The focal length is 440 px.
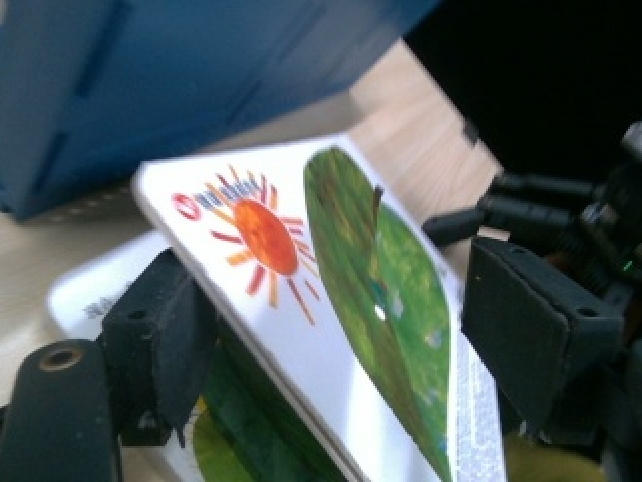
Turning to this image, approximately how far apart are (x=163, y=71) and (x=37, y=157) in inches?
1.42

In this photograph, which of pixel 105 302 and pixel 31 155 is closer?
pixel 31 155

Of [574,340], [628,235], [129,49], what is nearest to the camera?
[574,340]

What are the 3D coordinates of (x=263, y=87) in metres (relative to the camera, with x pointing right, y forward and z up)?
(-0.023, 0.176, 0.062)

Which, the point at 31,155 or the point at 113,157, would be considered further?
the point at 113,157

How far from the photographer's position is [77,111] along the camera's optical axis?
0.298 ft

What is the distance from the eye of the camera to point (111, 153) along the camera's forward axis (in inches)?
4.83

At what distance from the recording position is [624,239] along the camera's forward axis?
224mm

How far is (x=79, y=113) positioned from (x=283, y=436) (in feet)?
0.325

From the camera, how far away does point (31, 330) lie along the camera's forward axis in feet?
0.355

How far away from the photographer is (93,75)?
0.085 m

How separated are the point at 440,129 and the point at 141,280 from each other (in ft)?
1.345

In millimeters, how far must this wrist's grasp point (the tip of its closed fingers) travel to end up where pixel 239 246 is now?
30

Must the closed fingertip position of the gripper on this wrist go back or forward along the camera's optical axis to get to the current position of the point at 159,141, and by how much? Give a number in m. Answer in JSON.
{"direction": "forward", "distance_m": 0.029}

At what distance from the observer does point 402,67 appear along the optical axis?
0.456 m

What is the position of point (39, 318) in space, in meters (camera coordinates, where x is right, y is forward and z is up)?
(-0.074, 0.111, -0.020)

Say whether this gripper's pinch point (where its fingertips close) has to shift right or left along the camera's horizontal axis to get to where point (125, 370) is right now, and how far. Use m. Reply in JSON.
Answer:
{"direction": "left", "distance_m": 0.033}

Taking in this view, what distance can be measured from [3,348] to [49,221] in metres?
0.039

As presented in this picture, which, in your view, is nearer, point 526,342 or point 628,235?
point 526,342

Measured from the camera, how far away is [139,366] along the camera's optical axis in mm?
63

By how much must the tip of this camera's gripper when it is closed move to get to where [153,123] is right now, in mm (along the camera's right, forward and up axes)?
(-54, 13, 42)

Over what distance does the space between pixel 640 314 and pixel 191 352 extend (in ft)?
0.746

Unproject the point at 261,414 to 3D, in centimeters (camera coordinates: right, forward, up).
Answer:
(-1.7, 12.4, -5.0)

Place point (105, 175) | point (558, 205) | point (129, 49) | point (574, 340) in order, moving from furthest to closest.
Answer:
point (558, 205)
point (105, 175)
point (129, 49)
point (574, 340)

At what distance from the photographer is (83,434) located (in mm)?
48

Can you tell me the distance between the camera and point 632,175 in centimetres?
21.5

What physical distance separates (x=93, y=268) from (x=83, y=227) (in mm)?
14
